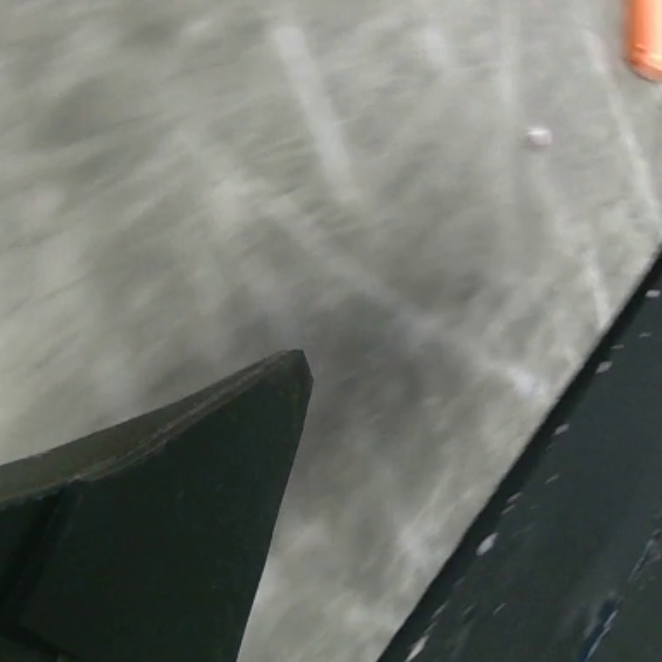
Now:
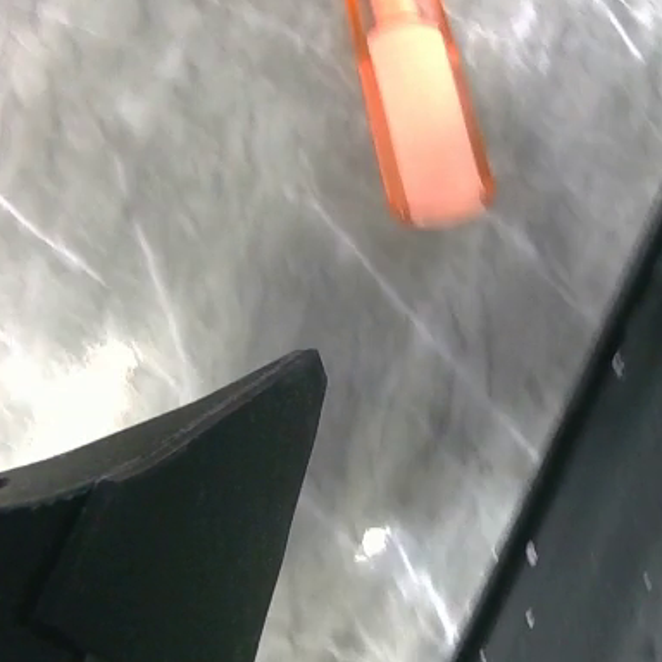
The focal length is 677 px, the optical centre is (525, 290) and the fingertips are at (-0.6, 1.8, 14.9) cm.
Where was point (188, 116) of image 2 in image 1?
out of view
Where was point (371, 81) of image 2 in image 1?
out of view
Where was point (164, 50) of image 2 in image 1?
out of view
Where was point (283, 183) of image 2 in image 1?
[577, 15]
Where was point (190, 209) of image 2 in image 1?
[533, 3]
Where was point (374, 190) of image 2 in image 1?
[617, 44]
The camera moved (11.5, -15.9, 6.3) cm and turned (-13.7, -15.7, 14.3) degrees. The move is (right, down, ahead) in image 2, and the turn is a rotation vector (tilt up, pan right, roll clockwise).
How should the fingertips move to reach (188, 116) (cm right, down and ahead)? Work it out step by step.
Match in image 1: out of view, so can't triangulate
Depth: about 16.2 cm
Right of the camera = (x - centre x) * depth / focal length = (188 - 525) * 16.2 / 677 = -8.1 cm
Down from the camera = (y - centre y) * depth / focal length = (116 - 290) * 16.2 / 677 = -4.2 cm
Offset = (right, down, depth) - fingertips = (-8.1, -4.2, 16.2) - (-0.6, 1.8, 14.9) = (-7.5, -6.0, 1.3) cm
Between the fingers? no
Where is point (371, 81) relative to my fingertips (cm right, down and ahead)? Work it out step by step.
Match in image 1: out of view, so can't triangulate
Depth: about 16.6 cm
Right of the camera = (x - centre x) * depth / focal length = (371 - 525) * 16.6 / 677 = -3.8 cm
Down from the camera = (y - centre y) * depth / focal length = (81 - 290) * 16.6 / 677 = -5.1 cm
Offset = (right, down, depth) - fingertips = (-3.8, -5.1, 16.6) - (-0.6, 1.8, 14.9) = (-3.2, -6.9, 1.7) cm
Between the fingers? no
